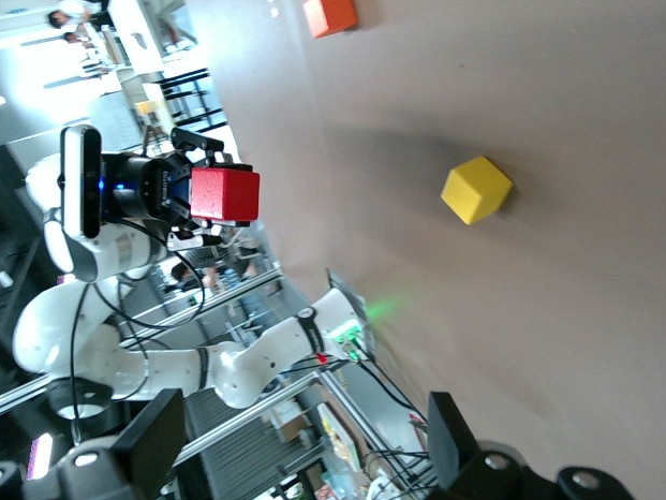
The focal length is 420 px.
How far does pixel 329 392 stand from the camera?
1.463 metres

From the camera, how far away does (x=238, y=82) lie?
1144 mm

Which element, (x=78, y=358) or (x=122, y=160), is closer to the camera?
(x=122, y=160)

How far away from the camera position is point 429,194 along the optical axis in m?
0.590

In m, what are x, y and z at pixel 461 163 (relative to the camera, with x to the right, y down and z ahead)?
(0.158, -0.106, 0.505)

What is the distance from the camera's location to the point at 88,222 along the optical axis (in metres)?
0.396

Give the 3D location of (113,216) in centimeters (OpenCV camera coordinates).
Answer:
(-22.1, -3.4, 41.8)

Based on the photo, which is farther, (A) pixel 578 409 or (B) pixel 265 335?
(B) pixel 265 335

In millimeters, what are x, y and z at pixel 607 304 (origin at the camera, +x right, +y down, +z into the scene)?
(275, 54, 408)

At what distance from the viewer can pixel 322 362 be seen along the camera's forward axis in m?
1.066

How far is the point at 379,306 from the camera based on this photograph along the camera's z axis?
36.70 inches

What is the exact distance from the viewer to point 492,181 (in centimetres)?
44.5

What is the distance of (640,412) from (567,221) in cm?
21.8

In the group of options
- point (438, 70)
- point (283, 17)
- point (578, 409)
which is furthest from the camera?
point (283, 17)

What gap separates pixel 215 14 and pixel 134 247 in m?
0.877

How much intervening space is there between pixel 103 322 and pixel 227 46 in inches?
29.98

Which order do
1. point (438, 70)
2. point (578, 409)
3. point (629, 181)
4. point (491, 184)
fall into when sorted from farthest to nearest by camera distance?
point (578, 409)
point (438, 70)
point (491, 184)
point (629, 181)

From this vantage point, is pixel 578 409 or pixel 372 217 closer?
pixel 578 409

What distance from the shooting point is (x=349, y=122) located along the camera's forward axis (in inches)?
27.82

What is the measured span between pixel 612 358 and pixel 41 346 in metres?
0.830

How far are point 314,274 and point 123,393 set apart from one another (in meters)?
0.605

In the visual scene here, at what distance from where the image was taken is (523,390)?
1.935ft

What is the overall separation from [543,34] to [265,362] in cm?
81.1
